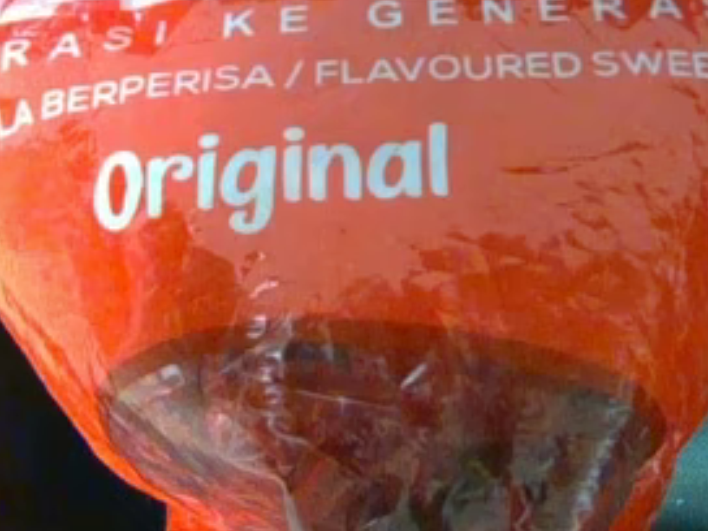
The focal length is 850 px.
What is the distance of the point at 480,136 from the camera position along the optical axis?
7.3cm

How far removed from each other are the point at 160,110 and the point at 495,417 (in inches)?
1.59

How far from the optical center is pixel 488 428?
7.0 centimetres

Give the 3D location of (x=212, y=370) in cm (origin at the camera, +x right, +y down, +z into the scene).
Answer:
(-1.2, 0.9, 7.3)

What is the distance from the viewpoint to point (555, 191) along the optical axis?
72 mm

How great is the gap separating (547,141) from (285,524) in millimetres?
41

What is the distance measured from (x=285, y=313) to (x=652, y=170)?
3.4 centimetres

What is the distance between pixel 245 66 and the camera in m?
0.08

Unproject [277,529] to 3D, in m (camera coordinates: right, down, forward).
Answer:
(-0.007, 0.024, 0.077)

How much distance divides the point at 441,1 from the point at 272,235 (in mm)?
26

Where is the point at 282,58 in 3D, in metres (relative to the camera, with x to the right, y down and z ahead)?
(-0.006, -0.018, 0.078)

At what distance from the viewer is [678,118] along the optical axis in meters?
0.07

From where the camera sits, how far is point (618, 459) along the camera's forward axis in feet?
0.24

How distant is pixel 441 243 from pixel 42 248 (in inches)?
1.46

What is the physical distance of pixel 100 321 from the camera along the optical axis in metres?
0.08

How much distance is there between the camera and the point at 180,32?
81 mm

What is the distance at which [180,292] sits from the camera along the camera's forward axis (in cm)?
7.5
